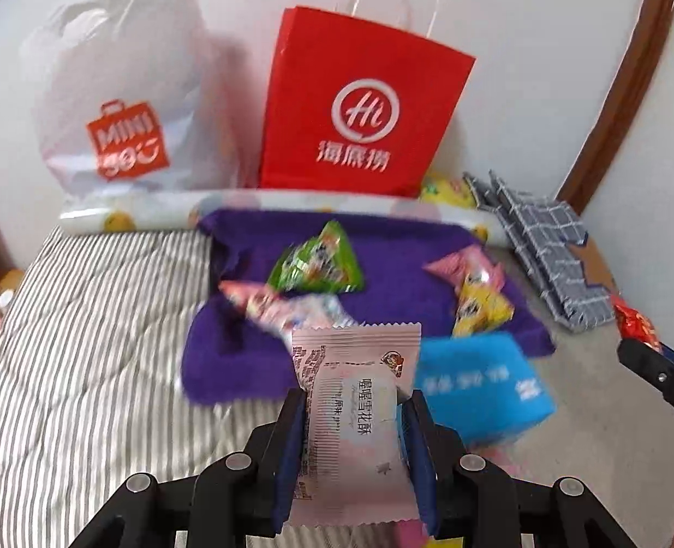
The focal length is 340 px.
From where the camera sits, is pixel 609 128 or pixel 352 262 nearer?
pixel 352 262

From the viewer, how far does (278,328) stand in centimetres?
23.4

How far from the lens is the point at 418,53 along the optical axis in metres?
0.335

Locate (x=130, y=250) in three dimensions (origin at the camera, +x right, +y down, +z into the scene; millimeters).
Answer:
(-234, -33, 329)

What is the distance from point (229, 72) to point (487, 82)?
0.417m

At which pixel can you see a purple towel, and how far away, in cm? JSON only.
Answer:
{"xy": [404, 269], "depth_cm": 39.5}

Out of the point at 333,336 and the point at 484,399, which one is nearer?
the point at 333,336

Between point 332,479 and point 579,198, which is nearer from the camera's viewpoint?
point 332,479

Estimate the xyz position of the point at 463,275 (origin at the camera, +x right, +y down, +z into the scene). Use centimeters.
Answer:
(13.8, 0.0, 35.2)

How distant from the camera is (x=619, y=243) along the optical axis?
549 millimetres

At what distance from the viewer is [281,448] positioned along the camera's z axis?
3.01 inches

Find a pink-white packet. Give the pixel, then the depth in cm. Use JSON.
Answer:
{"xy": [273, 304], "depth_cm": 25.3}

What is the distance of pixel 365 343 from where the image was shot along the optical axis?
122mm

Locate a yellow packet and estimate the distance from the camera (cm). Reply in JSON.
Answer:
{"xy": [480, 307], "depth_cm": 28.0}

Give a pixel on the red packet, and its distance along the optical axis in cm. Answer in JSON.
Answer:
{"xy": [636, 323], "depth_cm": 15.6}

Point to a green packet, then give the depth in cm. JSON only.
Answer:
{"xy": [319, 266], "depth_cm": 30.8}

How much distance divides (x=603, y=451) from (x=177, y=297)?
1.549ft

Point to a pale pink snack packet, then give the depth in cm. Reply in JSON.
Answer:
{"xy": [352, 422], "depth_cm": 10.3}

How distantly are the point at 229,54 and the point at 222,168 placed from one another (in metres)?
0.175

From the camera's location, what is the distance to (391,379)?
4.46 inches

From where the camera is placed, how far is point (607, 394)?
12.08 inches

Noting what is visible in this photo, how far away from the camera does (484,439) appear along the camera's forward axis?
0.610 feet

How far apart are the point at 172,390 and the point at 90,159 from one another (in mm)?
289
